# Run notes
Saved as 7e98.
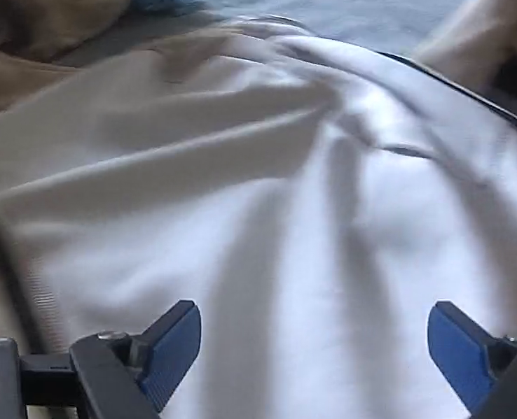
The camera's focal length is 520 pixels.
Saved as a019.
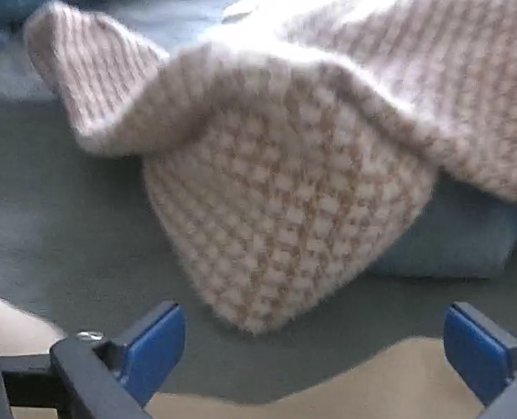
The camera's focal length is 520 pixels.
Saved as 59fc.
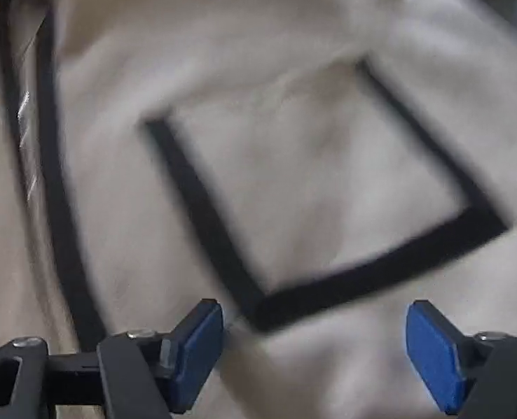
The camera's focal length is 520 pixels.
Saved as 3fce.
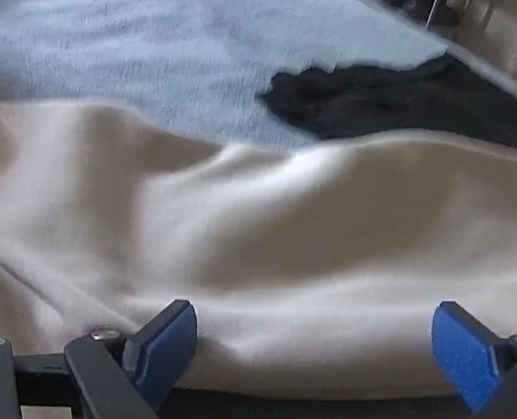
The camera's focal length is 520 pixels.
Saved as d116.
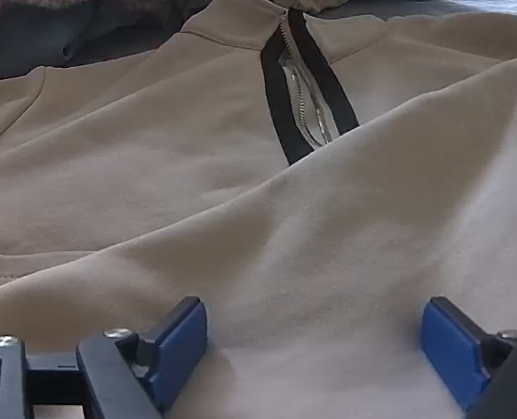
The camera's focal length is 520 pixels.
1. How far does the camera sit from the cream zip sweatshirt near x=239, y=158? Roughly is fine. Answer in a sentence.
The cream zip sweatshirt near x=239, y=158 appears at a camera distance of 26 centimetres.
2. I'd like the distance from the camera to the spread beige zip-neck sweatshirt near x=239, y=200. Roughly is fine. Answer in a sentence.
From the lens, the spread beige zip-neck sweatshirt near x=239, y=200 is about 20 centimetres away.
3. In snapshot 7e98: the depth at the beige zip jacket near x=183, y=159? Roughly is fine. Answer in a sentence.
The estimated depth of the beige zip jacket near x=183, y=159 from the camera is 34 centimetres.
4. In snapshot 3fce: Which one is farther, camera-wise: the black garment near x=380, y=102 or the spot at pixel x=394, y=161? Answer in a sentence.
Of the black garment near x=380, y=102 and the spot at pixel x=394, y=161, the more distant from the viewpoint is the black garment near x=380, y=102.
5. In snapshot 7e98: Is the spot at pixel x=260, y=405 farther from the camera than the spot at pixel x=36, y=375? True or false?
true
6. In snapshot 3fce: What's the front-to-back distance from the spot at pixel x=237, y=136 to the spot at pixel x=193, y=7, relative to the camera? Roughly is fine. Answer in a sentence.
Taking the spot at pixel x=237, y=136 as the reference, the spot at pixel x=193, y=7 is farther away by 18 centimetres.
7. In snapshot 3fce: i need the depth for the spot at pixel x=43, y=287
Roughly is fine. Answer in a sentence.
The range from the camera to the spot at pixel x=43, y=287 is 16 centimetres.
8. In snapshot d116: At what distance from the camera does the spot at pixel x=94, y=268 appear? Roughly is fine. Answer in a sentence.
The photo places the spot at pixel x=94, y=268 at a depth of 17 centimetres.
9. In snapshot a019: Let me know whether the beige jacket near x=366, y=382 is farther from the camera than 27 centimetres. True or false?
false
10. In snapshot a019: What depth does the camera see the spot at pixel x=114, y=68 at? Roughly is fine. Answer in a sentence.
The spot at pixel x=114, y=68 is at a depth of 42 centimetres.
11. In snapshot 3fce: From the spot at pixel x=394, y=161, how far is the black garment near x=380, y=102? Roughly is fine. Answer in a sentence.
The actual distance between the spot at pixel x=394, y=161 and the black garment near x=380, y=102 is close to 10 centimetres.
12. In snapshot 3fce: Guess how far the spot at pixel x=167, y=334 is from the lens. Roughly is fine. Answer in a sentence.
Judging by eye, the spot at pixel x=167, y=334 is 12 centimetres from the camera.
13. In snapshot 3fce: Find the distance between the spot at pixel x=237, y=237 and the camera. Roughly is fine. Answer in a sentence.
The photo places the spot at pixel x=237, y=237 at a depth of 22 centimetres.
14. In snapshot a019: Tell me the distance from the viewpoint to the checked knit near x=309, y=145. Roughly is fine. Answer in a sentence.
The photo places the checked knit near x=309, y=145 at a depth of 24 centimetres.
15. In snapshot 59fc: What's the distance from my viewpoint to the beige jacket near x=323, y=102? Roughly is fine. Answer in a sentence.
From the lens, the beige jacket near x=323, y=102 is about 23 centimetres away.
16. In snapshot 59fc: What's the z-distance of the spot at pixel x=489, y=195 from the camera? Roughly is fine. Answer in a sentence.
The estimated depth of the spot at pixel x=489, y=195 from the camera is 19 centimetres.
